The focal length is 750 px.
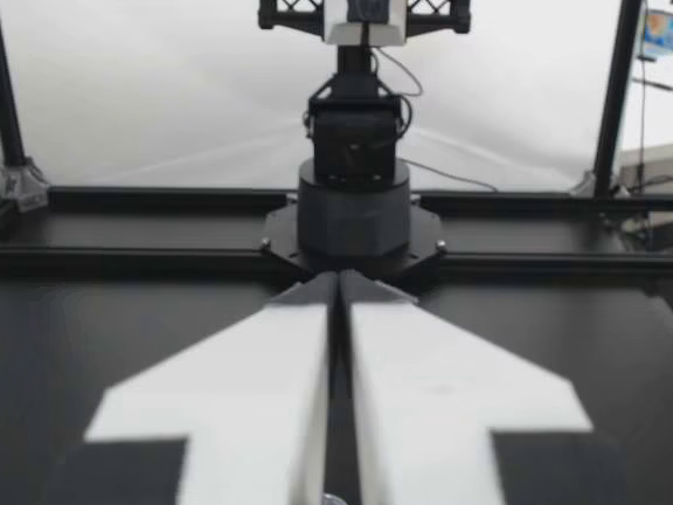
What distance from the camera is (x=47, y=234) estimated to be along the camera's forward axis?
0.868 metres

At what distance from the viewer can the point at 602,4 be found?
87.9 cm

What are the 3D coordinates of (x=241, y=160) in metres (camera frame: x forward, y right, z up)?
(1.044, -0.133, 0.128)

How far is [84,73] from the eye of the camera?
944 mm

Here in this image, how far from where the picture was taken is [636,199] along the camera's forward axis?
921 mm

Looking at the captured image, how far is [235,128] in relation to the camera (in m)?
1.023

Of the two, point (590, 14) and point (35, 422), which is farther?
point (590, 14)

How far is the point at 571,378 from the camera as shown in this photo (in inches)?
24.35

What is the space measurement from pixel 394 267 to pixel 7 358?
35.9 cm

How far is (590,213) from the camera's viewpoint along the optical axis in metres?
0.915

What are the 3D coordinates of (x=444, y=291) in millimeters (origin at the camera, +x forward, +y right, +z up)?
(746, 108, -39)

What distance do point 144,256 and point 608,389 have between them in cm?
47.0

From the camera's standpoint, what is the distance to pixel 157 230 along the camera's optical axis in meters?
0.871

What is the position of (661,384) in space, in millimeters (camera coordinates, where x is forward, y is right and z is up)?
(609, 268, -109)

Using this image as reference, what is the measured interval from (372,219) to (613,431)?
0.298m

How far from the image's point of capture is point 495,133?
98.1 centimetres

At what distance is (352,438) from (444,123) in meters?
0.545

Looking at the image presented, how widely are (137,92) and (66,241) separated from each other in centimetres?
23.5

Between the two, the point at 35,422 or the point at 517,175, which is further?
the point at 517,175

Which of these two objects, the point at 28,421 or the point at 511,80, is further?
the point at 511,80

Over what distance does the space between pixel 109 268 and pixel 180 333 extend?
0.155 m
